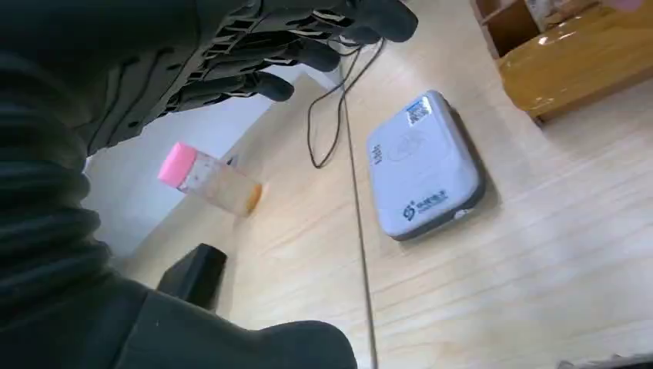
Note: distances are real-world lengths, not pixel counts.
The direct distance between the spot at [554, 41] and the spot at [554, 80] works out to 1 inch.
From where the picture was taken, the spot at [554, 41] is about 7 inches away.
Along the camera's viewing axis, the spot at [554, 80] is 8 inches out.
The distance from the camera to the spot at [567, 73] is 8 inches.
